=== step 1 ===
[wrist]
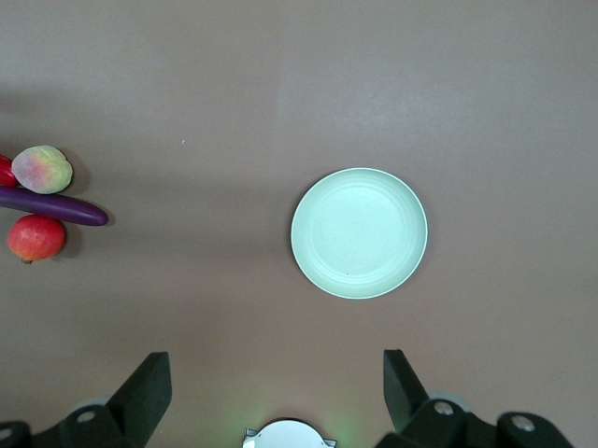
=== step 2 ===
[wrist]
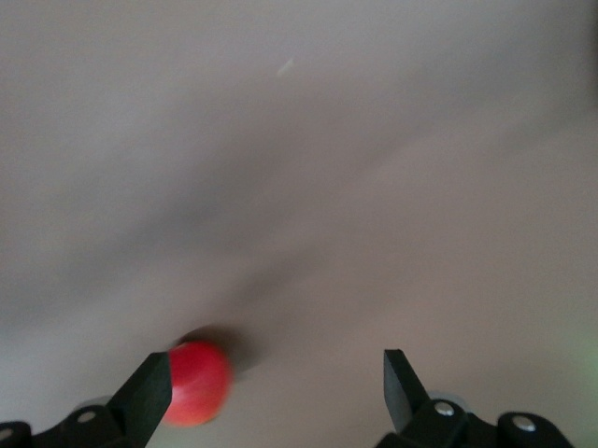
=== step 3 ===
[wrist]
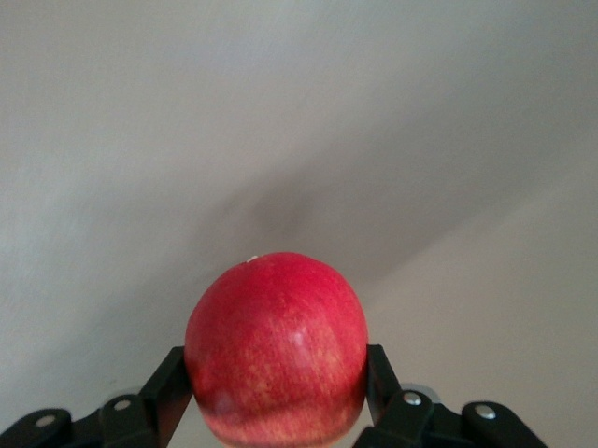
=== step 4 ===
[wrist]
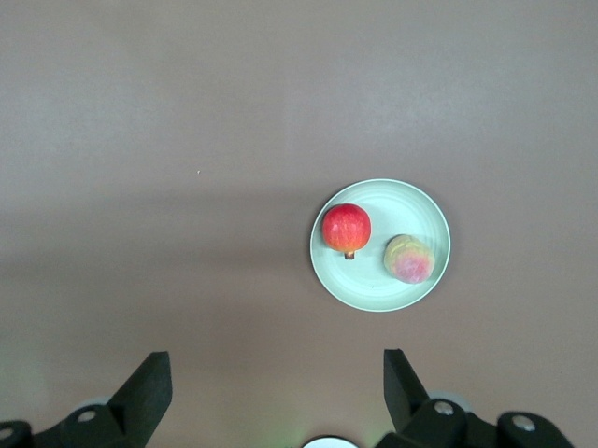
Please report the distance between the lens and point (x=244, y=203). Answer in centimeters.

63

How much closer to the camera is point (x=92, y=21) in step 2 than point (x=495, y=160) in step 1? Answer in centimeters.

35

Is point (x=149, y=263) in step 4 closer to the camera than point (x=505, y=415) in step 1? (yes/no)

No.

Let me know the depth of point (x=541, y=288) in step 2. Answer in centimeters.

34

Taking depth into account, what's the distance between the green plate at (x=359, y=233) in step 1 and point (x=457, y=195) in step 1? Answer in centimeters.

18

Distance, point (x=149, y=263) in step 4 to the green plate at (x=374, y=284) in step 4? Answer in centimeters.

41

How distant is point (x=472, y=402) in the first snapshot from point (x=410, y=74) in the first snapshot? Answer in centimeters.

62

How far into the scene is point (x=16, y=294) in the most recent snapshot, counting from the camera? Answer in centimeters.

72

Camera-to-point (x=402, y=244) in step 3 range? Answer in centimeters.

23

